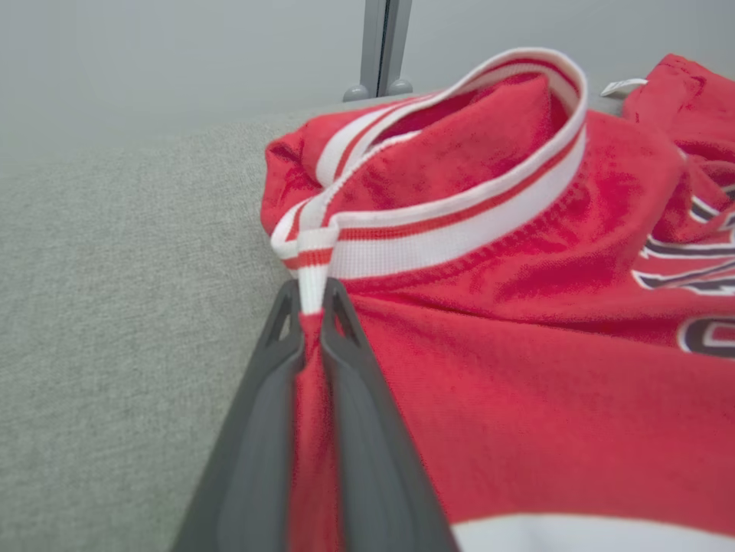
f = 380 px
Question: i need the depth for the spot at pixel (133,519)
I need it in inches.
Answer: It's 3.7 inches away.

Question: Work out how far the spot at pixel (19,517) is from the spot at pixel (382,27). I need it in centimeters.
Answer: Best guess: 57.5 centimeters.

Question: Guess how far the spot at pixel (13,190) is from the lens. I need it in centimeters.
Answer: Roughly 17.9 centimeters.

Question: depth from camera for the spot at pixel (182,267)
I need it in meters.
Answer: Somewhere near 0.146 meters.

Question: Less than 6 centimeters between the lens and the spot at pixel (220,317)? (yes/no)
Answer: no

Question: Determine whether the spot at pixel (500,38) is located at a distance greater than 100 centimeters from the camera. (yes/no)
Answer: no

